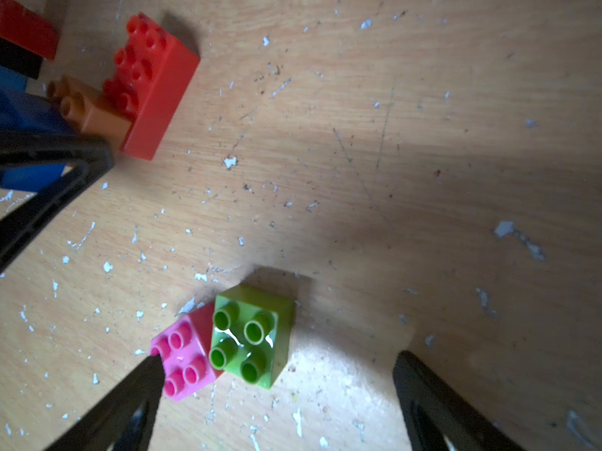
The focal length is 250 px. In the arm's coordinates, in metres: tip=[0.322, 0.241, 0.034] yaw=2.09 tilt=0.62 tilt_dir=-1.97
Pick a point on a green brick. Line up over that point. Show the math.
Green brick: at (252, 335)
Spot straight below the gripper: (284, 351)
Error right in the picture ≈ -0.010 m
Error up in the picture ≈ 0.008 m
Picture right, in the arm's axes = (cos(yaw), sin(yaw)) = (cos(2.09), sin(2.09)) = (-0.496, 0.868)
Picture up, in the arm's axes = (-sin(yaw), cos(yaw)) = (-0.868, -0.496)
Move = error right × picture right + error up × picture up = -0.010 × (-0.496, 0.868) + 0.008 × (-0.868, -0.496) = (-0.002, -0.013) m
New position = tip + move = (0.322, 0.241) + (-0.002, -0.013) = (0.320, 0.228) m
Distance to move = √((-0.002)² + (-0.013)²) = 0.013 m
Lined up before moving (within 0.02 m)? 0.013 < 0.02, so yes
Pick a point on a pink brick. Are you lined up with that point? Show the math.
Pink brick: at (182, 361)
Spot straight below the gripper: (284, 351)
Error right in the picture ≈ -0.051 m
Error up in the picture ≈ -0.012 m
Picture right, in the arm's axes = (cos(yaw), sin(yaw)) = (cos(2.09), sin(2.09)) = (-0.496, 0.868)
Picture up, in the arm's axes = (-sin(yaw), cos(yaw)) = (-0.868, -0.496)
Move = error right × picture right + error up × picture up = -0.051 × (-0.496, 0.868) + (-0.012) × (-0.868, -0.496) = (0.036, -0.038) m
New position = tip + move = (0.322, 0.241) + (0.036, -0.038) = (0.358, 0.203) m
Distance to move = √(0.036² + (-0.038)²) = 0.052 m
Lined up (within 0.02 m)? 0.052 ≥ 0.02, so no
